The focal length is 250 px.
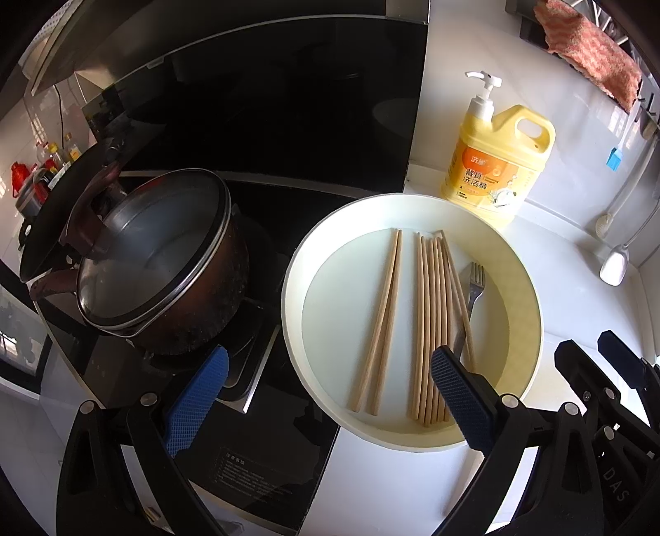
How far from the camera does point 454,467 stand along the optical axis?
7.75 inches

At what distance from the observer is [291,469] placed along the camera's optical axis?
0.702 feet

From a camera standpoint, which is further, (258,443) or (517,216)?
(517,216)

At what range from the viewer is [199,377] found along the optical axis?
78 mm

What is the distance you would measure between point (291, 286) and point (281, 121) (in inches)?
10.44

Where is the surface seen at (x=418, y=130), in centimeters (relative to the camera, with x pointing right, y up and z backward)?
(14.8, 24.5, -35.5)

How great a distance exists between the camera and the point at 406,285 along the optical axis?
0.295 m

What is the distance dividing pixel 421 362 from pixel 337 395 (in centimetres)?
9.4

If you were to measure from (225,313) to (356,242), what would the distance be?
0.618 feet

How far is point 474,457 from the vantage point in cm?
19.9

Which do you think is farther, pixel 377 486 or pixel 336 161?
pixel 336 161

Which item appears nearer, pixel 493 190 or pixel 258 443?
pixel 258 443

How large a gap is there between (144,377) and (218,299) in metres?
0.208

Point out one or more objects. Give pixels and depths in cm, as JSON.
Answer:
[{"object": "lidded pot", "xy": [161, 256], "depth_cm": 27.2}]

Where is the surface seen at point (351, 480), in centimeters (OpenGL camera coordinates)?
(2.3, -21.7, -20.3)

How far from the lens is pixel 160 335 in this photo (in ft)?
0.569

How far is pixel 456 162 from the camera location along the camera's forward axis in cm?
30.4

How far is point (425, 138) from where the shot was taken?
36.3 cm
